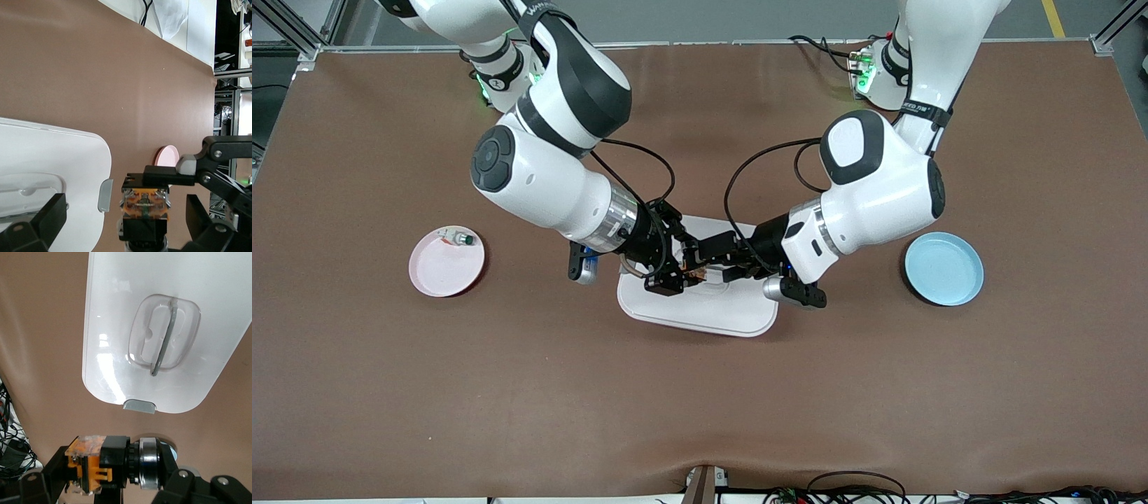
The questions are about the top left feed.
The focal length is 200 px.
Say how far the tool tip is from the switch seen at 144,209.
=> ~2.6 cm
